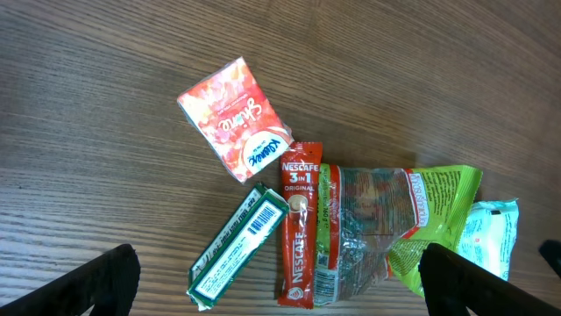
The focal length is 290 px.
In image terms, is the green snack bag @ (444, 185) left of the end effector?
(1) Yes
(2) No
(2)
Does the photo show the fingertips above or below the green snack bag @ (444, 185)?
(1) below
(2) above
(1)
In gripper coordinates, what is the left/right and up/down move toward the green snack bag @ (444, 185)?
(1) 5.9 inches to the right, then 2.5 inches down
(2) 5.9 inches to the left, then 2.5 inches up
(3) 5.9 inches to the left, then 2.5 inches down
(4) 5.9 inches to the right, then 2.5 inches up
(1)
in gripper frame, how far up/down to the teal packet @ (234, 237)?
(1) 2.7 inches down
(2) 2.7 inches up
(1)
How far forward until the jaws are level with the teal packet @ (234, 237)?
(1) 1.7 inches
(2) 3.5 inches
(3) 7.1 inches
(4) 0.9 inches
(2)
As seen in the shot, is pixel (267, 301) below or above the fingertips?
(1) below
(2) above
(1)
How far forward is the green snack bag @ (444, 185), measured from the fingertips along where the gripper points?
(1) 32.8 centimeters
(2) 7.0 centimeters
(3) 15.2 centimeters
(3)
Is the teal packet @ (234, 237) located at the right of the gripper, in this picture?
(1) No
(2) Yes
(1)
